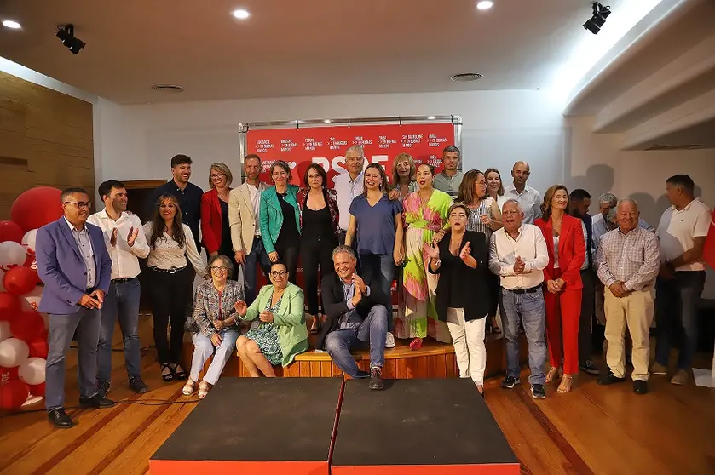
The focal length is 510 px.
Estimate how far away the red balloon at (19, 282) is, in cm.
366.8
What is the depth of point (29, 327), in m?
3.77
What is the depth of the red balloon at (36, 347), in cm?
383.4
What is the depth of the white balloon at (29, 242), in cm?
391.8
